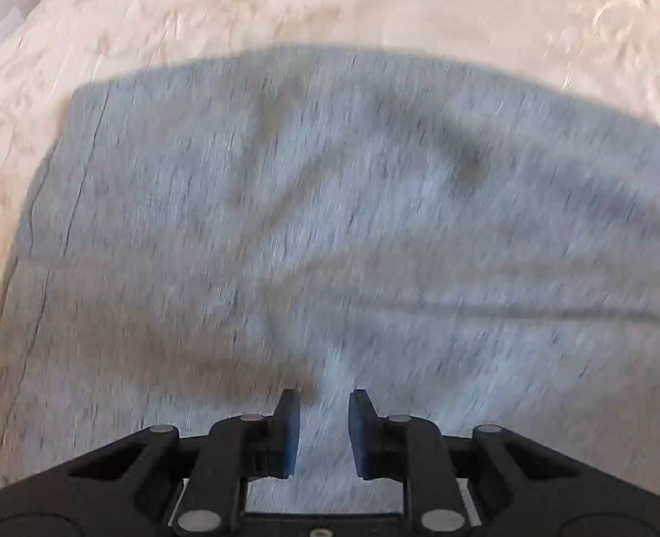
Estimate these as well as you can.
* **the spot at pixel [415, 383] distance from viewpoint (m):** 0.162
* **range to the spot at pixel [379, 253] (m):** 0.186
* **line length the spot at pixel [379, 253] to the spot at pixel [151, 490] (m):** 0.143
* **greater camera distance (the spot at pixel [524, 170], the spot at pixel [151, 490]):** spot at pixel [524, 170]
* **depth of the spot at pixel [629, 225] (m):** 0.180
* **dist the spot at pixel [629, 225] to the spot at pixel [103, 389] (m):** 0.291
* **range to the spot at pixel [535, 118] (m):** 0.198
